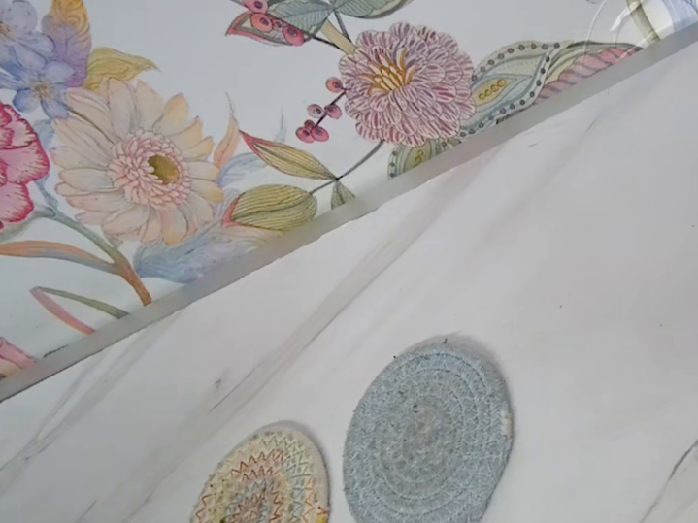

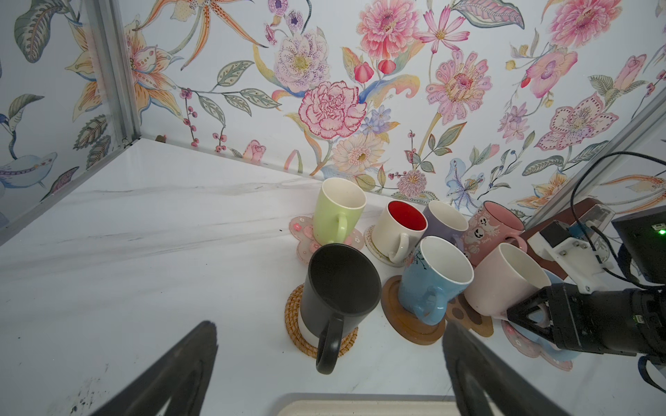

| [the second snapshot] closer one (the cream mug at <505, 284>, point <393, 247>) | The cream mug at <505, 284>. |
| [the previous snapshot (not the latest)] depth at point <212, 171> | 0.524 metres. |
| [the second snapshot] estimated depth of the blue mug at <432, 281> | 0.319 metres. |
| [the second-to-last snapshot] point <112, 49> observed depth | 0.463 metres. |
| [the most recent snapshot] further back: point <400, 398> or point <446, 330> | Point <400, 398>. |
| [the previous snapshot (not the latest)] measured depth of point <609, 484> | 0.269 metres. |
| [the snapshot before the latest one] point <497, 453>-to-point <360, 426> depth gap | 0.064 metres. |
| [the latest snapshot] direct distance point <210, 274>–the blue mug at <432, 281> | 0.311 metres. |
